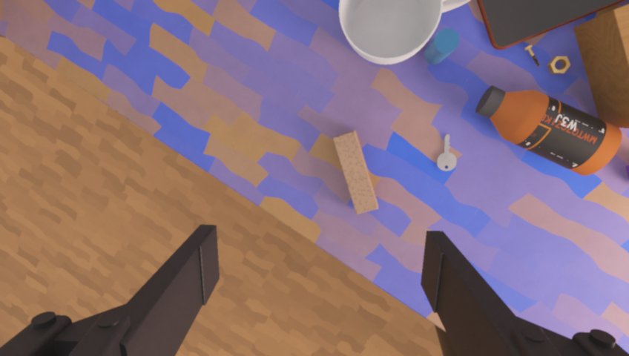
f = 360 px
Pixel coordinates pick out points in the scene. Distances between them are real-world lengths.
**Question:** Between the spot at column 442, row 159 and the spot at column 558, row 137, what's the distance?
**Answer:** about 11 cm

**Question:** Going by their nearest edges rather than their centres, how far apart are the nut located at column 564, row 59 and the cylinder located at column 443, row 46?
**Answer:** about 10 cm

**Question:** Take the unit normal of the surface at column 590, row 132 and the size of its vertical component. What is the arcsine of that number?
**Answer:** about 71°

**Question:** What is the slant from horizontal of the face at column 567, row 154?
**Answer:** about 40°

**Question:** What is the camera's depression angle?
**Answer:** about 76°

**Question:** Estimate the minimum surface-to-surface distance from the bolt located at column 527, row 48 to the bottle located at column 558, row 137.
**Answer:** about 3 cm

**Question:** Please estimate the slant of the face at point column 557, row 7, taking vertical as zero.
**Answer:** about 90°

